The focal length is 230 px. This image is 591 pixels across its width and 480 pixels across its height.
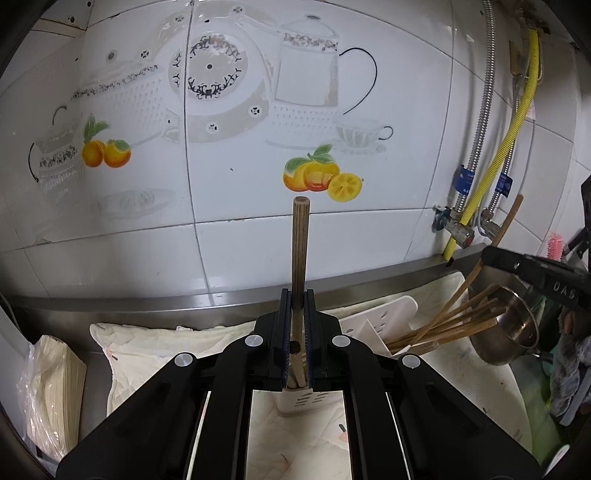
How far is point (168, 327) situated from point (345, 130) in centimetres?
33.6

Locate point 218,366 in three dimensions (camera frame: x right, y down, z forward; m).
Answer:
(-0.027, 0.043, 0.065)

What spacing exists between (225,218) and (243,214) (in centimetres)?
2.2

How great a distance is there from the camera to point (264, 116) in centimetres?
19.4

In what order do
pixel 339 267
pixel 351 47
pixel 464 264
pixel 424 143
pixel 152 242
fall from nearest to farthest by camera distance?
pixel 351 47, pixel 152 242, pixel 424 143, pixel 339 267, pixel 464 264

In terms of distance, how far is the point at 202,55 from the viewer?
14.1cm

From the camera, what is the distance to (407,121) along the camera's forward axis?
234mm

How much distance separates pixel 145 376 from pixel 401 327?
0.395m

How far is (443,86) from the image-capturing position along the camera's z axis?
21.3cm

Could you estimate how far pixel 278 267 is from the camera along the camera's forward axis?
0.304 metres

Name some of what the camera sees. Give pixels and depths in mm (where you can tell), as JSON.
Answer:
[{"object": "steel bench", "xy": [110, 304], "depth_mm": 238}, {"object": "white slotted utensil holder", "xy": [372, 317], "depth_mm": 265}, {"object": "pale cloth", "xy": [148, 351], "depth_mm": 252}, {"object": "steel pot", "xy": [513, 328]}, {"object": "tiled wall", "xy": [240, 240], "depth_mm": 264}]

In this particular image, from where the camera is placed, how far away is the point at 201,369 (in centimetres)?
7.0

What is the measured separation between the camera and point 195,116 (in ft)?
0.571

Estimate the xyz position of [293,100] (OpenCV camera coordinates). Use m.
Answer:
(-0.004, -0.134, 0.192)

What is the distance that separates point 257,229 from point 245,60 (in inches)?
7.29

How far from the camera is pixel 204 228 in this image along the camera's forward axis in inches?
9.49

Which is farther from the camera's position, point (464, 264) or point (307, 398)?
point (464, 264)

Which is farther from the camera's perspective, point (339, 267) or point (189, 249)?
point (339, 267)
